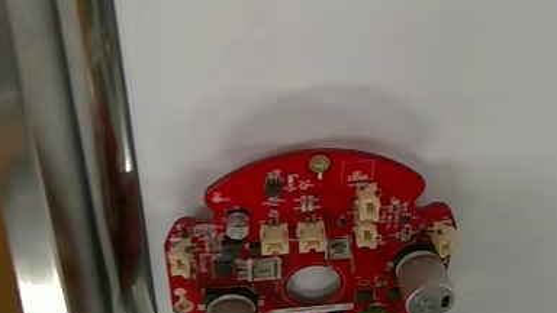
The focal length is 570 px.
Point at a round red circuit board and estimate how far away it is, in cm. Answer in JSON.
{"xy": [309, 270], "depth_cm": 18.3}
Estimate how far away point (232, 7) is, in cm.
16.0
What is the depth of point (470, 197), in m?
0.19
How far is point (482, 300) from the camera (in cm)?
20.7
